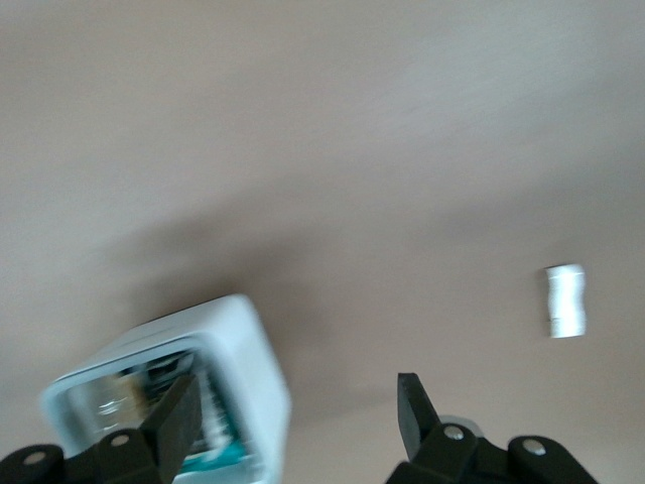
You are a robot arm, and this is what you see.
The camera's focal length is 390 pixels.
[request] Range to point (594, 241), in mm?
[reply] 371 millimeters
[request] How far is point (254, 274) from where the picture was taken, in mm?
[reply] 391 millimeters
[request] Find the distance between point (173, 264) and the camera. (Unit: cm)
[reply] 39.3 centimeters
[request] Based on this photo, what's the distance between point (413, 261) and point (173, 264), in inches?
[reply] 9.4 inches
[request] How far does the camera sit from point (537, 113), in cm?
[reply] 35.1 centimeters
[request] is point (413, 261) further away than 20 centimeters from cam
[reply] yep
